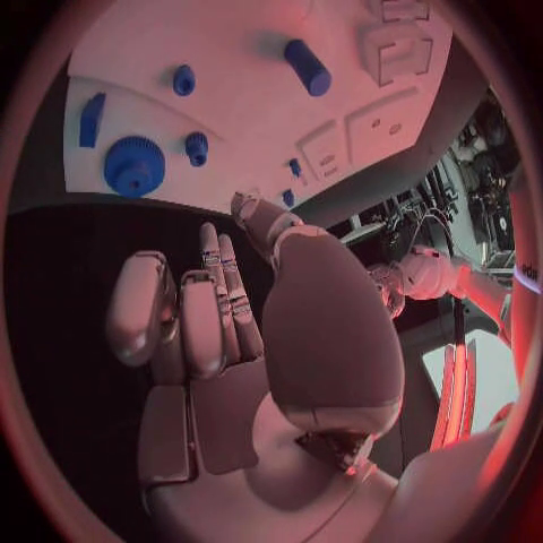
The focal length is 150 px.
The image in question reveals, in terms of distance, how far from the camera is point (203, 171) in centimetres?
15.3

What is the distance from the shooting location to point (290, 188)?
0.853ft

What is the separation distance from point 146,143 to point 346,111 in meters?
0.204

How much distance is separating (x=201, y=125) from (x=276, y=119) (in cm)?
7.0

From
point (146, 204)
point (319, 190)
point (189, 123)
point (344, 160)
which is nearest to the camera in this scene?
point (189, 123)

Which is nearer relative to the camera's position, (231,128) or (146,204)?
(231,128)

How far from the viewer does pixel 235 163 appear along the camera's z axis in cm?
16.3

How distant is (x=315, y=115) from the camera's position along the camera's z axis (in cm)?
12.5

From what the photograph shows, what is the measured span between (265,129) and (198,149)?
0.223 feet

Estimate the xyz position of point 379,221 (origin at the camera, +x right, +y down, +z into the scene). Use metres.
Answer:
(1.129, -0.400, 1.256)

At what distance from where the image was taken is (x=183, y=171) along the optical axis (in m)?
0.140

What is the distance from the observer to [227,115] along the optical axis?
0.332ft

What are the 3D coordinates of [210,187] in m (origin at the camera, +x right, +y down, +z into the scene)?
(-0.076, -0.090, 0.185)

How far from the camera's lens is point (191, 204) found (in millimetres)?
199

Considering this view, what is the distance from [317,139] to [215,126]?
120 mm

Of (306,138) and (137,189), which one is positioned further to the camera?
(306,138)

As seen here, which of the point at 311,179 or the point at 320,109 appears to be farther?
the point at 311,179

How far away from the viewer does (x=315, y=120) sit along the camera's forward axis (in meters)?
0.131

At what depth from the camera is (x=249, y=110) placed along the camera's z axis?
10.2 cm

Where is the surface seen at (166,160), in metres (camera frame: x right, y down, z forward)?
(-0.099, -0.087, 0.115)

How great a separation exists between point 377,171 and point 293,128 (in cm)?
26.6

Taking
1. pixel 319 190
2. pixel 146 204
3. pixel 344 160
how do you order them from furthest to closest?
pixel 319 190
pixel 344 160
pixel 146 204

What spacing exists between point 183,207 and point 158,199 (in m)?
0.043
